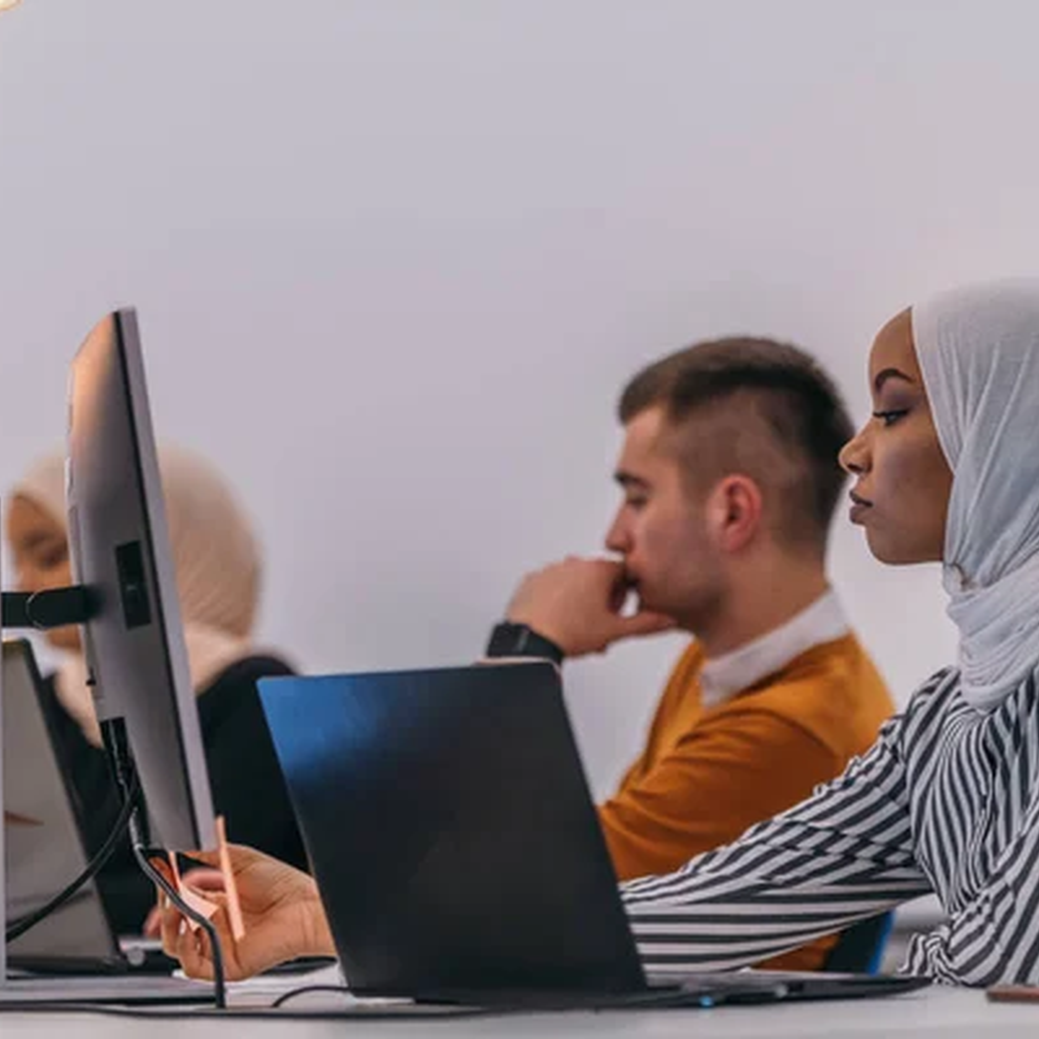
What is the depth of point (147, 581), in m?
2.980
